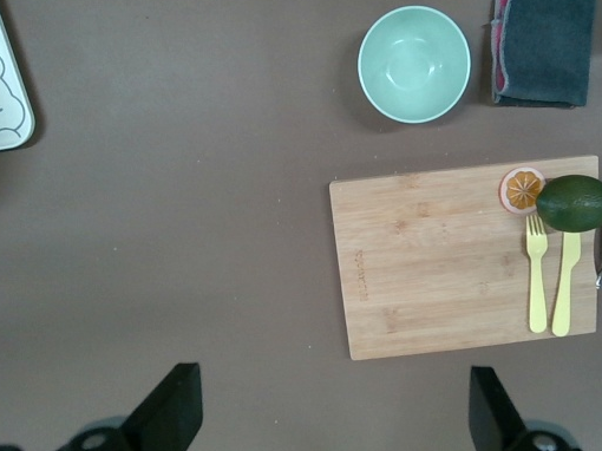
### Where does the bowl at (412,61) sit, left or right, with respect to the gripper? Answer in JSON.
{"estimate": "right"}

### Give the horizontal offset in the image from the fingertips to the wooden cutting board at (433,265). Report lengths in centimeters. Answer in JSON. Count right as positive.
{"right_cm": 9.5}

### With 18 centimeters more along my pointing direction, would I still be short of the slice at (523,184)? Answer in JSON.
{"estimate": true}

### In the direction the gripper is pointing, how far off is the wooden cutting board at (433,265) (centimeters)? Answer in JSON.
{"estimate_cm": 40.5}

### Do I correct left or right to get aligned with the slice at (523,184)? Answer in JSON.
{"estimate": "right"}

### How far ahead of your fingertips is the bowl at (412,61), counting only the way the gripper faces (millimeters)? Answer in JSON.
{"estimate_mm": 377}

